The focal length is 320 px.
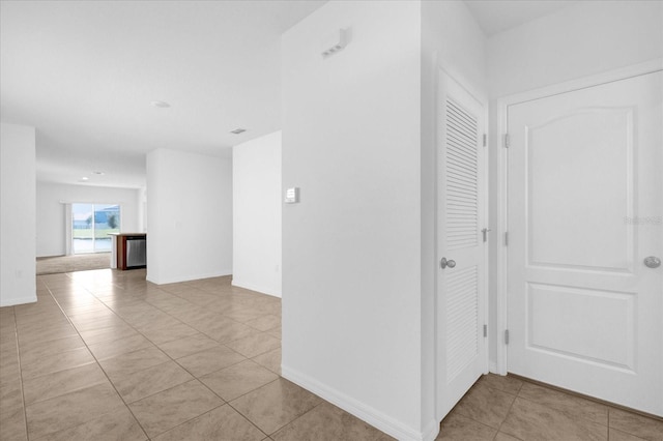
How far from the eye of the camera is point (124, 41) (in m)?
2.58

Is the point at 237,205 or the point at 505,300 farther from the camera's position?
the point at 237,205

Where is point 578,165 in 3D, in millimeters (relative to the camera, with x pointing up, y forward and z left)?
(385, 2201, -1717)

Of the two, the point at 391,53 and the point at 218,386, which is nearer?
the point at 391,53

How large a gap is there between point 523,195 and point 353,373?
1820 millimetres

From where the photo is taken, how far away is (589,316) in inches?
84.9

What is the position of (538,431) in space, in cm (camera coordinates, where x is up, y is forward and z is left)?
(-122, 183, -119)

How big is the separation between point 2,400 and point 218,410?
1.53m

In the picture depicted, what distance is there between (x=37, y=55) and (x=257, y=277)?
410 cm

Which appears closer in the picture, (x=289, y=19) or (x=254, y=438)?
(x=254, y=438)

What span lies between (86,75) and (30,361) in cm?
272

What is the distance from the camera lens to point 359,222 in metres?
1.97

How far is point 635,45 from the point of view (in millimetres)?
2008

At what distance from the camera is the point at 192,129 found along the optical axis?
5.12m

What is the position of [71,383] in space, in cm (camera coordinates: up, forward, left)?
(-124, 241, 197)

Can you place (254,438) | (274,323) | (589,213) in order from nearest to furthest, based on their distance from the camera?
(254,438) → (589,213) → (274,323)

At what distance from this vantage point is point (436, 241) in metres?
1.81

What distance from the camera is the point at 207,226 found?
23.3ft

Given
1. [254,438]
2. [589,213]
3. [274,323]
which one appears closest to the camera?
[254,438]

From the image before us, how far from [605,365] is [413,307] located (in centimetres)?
150

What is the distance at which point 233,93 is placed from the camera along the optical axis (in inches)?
145

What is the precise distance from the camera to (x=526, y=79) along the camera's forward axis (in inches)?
95.3

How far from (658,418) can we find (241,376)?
2.76 m
